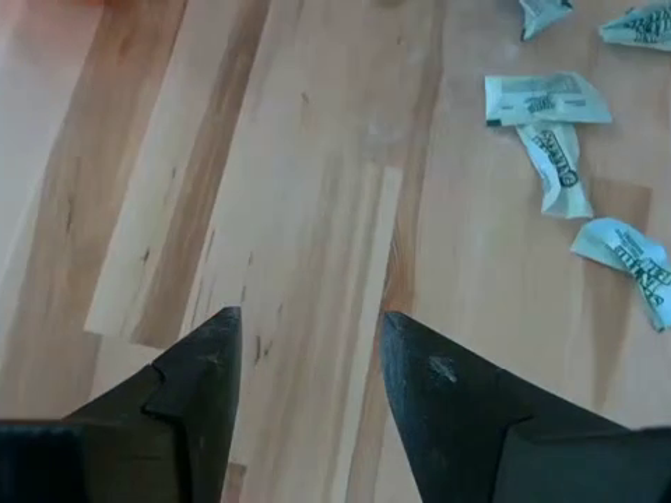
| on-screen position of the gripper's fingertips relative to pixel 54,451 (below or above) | above |
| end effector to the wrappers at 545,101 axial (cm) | 14.9 |
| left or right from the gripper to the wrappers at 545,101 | right |
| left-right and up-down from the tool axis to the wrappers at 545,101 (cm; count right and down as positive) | [12.8, -5.1] |
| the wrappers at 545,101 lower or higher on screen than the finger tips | higher |
